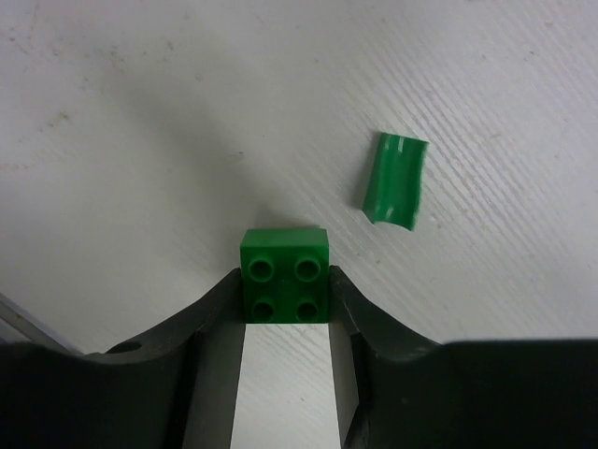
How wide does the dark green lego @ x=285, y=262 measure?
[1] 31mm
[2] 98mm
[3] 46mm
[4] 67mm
1
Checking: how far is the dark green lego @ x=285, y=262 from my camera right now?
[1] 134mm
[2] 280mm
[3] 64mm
1
